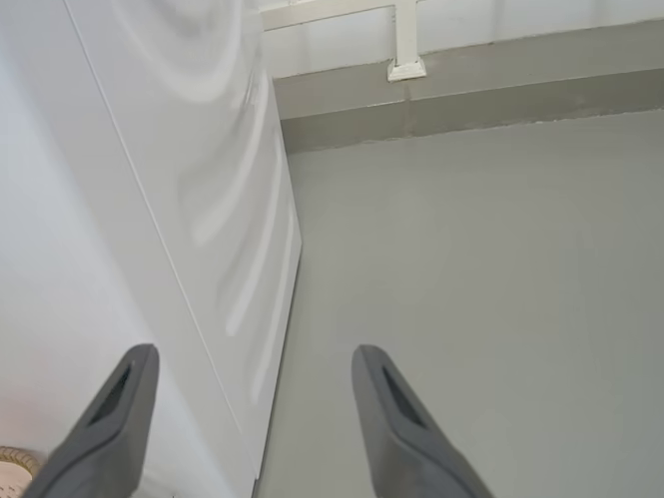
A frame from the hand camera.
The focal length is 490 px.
Measured from the camera, the spot at 405,72 sits behind the spot at 153,87 by 821 mm.
In this image, the depth of the spot at 601,396 is roughly 523 mm.
Seen from the camera, the spot at 342,379 lies at a depth of 573 mm.
The camera sees the spot at 297,277 at a depth of 736 mm.
Checking the spot at 138,260 against the spot at 5,434, the one with less depth is the spot at 138,260.
A string stretched from the spot at 342,379 to the spot at 138,260 would measure 367 mm.
